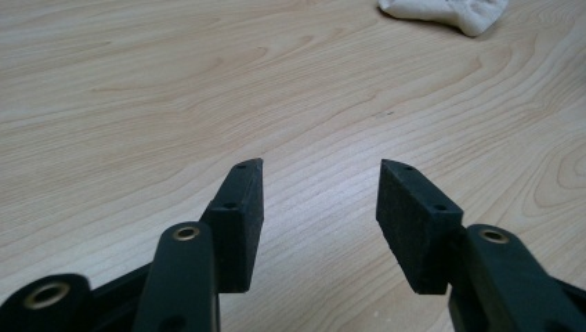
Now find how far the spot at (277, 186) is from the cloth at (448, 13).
It's about 0.264 meters.
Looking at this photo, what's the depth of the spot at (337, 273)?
Depth: 0.156 meters.
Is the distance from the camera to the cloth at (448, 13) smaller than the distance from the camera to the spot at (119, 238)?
no
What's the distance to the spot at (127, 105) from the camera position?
Depth: 0.211 meters.
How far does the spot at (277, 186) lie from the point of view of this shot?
Around 0.184 meters.
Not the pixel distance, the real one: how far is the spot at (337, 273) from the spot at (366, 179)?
Roughly 0.065 meters in a straight line.
